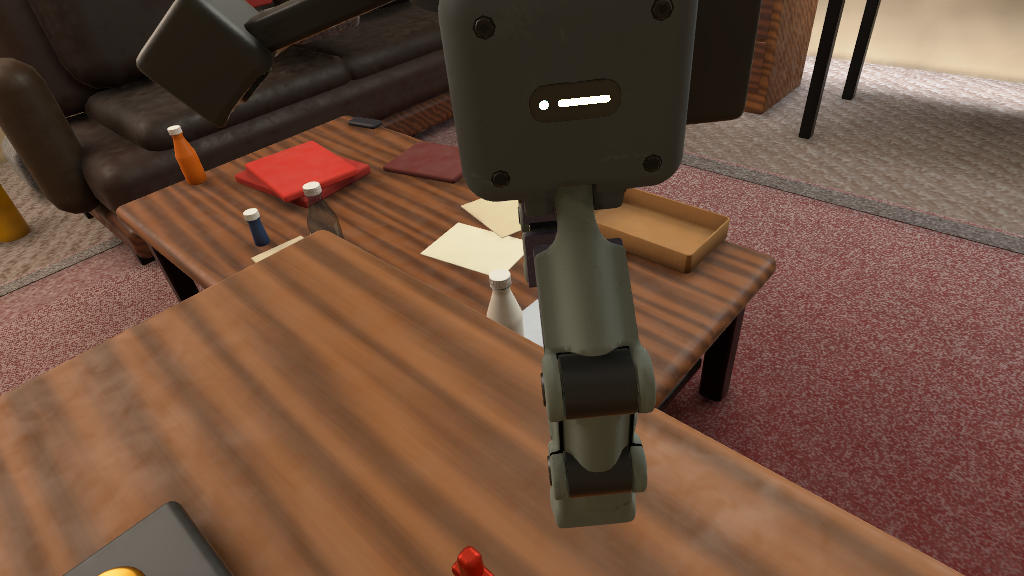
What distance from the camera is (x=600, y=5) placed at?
0.111 meters

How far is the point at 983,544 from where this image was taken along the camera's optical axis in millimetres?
1132

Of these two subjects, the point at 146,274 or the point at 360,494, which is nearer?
the point at 360,494

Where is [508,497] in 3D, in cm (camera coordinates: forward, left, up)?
(44.0, 0.3, -15.7)

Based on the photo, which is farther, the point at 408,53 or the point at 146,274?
the point at 408,53

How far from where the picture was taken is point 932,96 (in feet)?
9.389

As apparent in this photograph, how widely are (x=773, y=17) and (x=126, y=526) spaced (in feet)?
9.603

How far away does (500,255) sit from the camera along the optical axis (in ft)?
4.308

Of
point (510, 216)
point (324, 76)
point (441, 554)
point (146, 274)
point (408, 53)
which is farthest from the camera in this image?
point (408, 53)

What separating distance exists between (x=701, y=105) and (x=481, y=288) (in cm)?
108.7

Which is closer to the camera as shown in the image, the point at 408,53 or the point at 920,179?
the point at 920,179

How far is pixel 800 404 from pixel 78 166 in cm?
244.7

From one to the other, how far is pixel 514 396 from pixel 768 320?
137.0 centimetres

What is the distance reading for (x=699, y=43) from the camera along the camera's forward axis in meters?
0.138

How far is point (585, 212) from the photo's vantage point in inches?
5.44

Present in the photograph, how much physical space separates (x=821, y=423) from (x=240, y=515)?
1332 millimetres

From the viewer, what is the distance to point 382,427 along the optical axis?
0.503 m

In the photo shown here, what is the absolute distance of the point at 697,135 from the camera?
8.966ft

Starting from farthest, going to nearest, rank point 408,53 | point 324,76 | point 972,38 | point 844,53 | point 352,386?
point 844,53 → point 972,38 → point 408,53 → point 324,76 → point 352,386

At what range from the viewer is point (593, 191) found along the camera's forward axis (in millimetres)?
142

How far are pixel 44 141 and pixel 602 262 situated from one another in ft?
8.193

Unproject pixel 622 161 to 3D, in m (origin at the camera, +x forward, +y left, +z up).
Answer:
(0.130, -0.025, 0.028)

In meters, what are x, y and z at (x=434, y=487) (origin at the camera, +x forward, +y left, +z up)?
(0.452, 0.060, -0.154)
